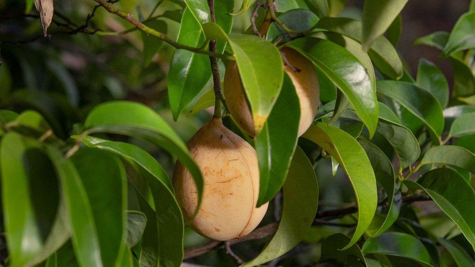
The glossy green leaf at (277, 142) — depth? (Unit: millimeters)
396 mm.
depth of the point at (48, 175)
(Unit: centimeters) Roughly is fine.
35 cm.
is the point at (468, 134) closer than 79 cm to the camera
Yes.
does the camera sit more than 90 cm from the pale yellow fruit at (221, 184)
No.
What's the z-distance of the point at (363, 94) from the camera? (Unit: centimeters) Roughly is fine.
41 cm.
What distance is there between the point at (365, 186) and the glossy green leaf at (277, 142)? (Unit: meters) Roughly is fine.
0.09 m.
